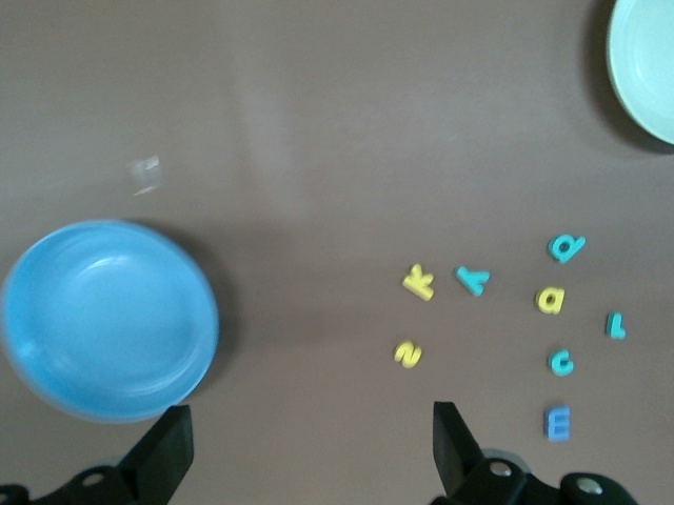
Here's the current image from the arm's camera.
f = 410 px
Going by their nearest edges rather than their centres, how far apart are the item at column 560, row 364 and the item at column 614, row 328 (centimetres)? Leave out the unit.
4.4

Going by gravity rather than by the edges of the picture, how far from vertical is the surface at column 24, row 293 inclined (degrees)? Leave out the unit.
55

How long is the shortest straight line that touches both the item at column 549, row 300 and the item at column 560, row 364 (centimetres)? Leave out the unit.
4.2

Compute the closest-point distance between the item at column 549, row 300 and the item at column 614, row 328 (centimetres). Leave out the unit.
5.5

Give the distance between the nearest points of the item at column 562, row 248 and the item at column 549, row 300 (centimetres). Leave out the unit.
2.5

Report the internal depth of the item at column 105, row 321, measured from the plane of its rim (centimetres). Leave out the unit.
2.1

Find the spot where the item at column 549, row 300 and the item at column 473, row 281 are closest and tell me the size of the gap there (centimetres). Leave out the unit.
5.5

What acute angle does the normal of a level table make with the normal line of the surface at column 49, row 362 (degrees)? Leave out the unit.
33

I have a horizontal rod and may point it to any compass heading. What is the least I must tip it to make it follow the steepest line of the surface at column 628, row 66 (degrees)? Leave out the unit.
21

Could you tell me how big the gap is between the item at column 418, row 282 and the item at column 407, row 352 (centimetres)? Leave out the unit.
4.7

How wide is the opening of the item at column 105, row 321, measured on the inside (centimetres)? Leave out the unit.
18.1

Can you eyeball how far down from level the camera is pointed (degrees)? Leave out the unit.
80

